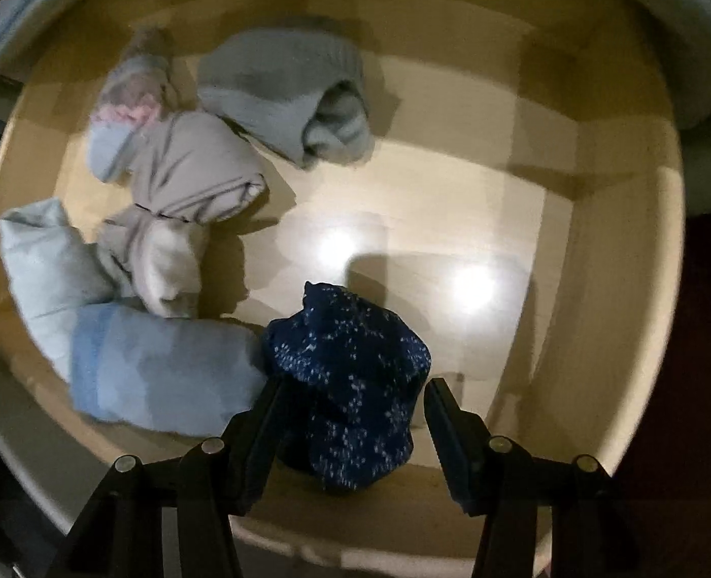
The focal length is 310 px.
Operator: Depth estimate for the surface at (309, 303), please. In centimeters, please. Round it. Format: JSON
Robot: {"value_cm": 10}
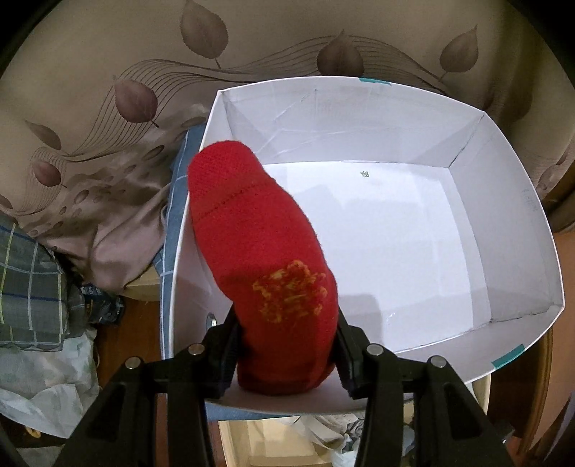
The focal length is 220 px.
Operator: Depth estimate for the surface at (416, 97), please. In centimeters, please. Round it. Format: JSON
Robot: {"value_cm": 14}
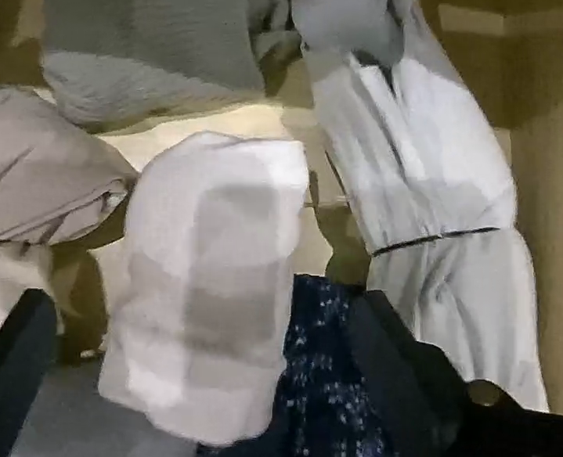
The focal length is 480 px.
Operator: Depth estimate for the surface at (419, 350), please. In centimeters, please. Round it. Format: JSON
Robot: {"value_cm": 9}
